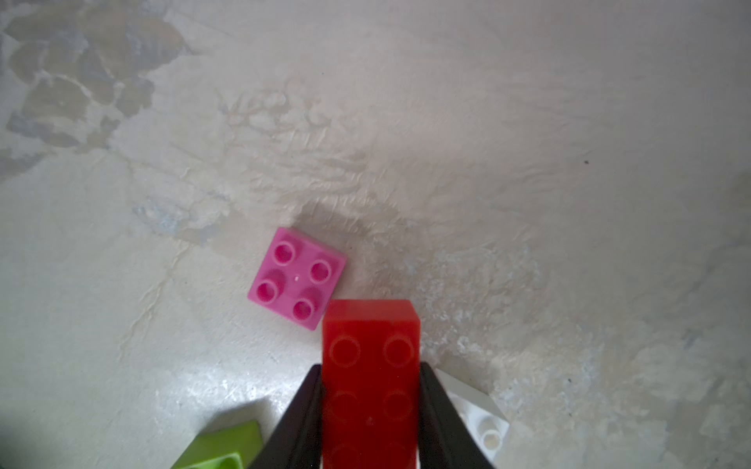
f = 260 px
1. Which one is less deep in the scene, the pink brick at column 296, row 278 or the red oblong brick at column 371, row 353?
the red oblong brick
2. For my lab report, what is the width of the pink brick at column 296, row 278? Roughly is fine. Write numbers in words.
thirty-two millimetres
